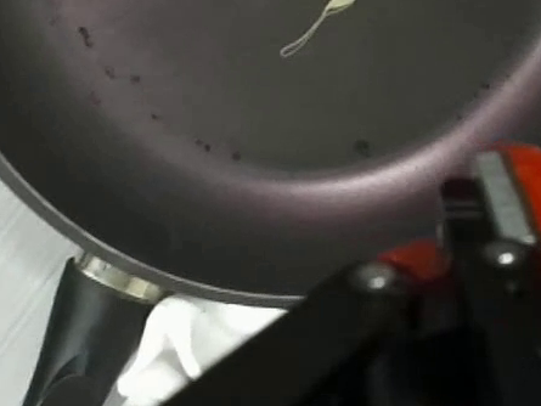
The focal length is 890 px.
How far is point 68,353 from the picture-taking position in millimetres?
380

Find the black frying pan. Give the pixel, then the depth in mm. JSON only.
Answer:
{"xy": [328, 78], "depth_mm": 398}

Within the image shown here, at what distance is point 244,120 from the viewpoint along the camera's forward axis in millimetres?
398

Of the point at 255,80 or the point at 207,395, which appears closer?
the point at 207,395

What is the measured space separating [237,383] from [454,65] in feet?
1.081

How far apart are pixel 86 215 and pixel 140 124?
0.063 meters

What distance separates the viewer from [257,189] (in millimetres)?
406

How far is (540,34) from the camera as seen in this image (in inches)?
15.95

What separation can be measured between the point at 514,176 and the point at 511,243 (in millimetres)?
28

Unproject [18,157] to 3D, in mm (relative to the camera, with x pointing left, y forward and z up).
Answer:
(87, 324, 17)

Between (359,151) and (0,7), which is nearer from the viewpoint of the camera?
(0,7)

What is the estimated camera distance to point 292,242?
39.5 cm

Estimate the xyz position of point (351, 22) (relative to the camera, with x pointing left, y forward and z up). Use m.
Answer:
(-0.036, 0.390, 0.080)

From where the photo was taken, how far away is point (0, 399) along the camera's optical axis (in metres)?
0.442

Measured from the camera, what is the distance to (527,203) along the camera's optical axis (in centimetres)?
14.4

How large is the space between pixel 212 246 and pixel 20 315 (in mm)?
107

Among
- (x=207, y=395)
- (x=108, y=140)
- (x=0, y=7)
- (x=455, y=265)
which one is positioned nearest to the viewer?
(x=207, y=395)

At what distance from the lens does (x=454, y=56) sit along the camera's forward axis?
40.6 centimetres
